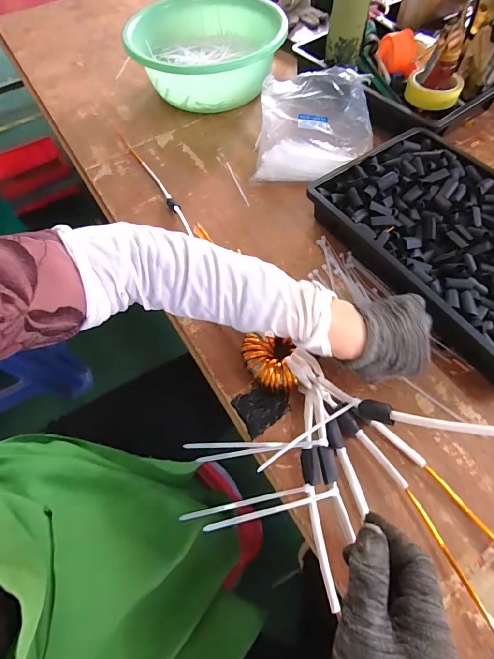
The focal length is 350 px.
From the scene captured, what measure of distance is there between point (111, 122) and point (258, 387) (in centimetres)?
61.1

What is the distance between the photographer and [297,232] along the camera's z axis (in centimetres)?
51.8

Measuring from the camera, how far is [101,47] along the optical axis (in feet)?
2.50

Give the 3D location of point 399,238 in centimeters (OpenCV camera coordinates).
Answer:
(20.6, -12.9, 45.0)

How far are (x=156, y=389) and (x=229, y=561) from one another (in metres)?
0.26

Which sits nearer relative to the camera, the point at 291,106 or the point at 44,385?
the point at 291,106

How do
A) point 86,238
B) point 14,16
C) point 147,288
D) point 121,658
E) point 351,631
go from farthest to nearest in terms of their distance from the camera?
1. point 14,16
2. point 121,658
3. point 147,288
4. point 86,238
5. point 351,631

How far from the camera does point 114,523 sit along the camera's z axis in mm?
459

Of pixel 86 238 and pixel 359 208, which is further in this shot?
pixel 359 208

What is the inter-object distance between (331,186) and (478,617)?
489 millimetres

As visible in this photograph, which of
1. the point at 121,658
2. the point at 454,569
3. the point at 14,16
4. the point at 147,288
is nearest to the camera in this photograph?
the point at 147,288

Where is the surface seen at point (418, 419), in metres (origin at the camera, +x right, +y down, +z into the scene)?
(0.141, 0.068, 0.299)

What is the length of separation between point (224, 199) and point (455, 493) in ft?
1.60

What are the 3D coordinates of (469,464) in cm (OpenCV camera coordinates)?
(23.2, 13.2, 38.5)

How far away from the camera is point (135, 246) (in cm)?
28.4

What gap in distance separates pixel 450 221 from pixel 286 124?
0.32 m

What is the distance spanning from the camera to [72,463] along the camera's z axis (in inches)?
18.90

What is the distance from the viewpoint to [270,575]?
0.98 m

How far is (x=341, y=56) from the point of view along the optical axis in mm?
600

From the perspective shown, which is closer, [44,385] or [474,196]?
[474,196]

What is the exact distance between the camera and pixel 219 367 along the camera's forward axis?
0.44m

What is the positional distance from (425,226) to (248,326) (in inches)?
12.44

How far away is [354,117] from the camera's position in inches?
22.13
